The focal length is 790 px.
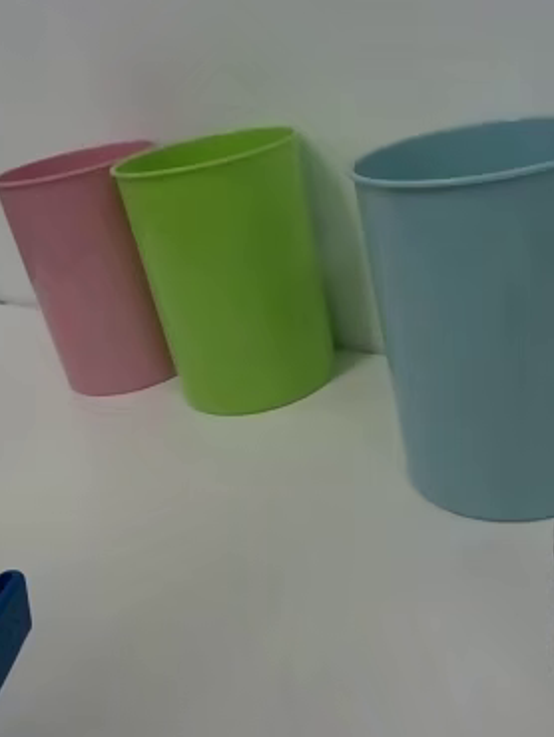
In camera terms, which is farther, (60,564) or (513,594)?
(60,564)

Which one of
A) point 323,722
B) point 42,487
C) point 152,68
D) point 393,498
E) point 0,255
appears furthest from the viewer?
point 0,255

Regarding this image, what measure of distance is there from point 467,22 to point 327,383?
0.325 meters

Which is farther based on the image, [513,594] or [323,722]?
[513,594]

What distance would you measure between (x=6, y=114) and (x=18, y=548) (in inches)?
23.49

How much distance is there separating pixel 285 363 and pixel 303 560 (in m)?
0.231

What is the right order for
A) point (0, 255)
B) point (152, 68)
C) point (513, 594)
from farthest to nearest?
point (0, 255)
point (152, 68)
point (513, 594)

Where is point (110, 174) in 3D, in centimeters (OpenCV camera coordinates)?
(-14.8, -17.4, 70.5)

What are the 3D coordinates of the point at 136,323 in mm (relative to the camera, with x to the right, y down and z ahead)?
(-135, -44, 766)

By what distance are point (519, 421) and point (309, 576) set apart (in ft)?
0.520

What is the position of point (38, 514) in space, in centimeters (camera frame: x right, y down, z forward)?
(-18.4, 11.4, 61.8)

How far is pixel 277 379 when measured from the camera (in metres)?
0.693

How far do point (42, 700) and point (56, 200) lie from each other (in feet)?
1.419

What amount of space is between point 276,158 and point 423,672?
1.339 ft

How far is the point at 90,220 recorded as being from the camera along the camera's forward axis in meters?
0.714

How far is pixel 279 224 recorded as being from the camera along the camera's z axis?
0.653 m

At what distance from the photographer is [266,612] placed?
463mm

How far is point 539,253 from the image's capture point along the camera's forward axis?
411mm

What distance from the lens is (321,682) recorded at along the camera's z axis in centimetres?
40.6

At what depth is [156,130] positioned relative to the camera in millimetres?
811

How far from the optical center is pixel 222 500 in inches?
22.91

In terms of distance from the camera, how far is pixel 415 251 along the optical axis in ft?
1.419

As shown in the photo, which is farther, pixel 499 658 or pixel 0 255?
pixel 0 255
